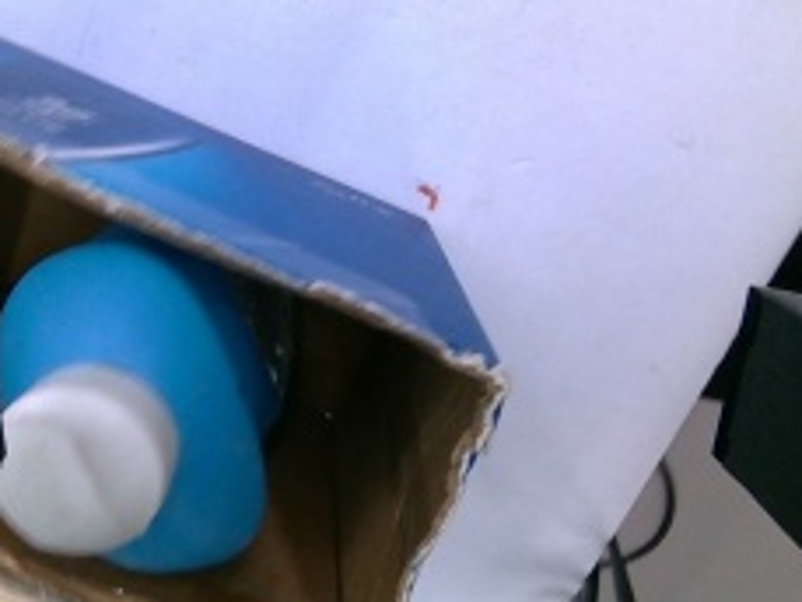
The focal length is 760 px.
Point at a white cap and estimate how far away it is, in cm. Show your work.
Pixel: (82, 481)
Edges: (69, 551), (103, 368)
Apparent span = √((103 - 69)² + (551 - 368)²) = 186 px
Real span ≈ 3.4 cm
Distance = focal length × real span / apparent span = 760 × 3.4 / 186 = 13.9 cm
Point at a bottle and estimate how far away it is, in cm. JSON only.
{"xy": [138, 393], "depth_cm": 14.2}
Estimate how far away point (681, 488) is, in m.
1.084
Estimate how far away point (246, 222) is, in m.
0.175
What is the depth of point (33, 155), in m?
0.151
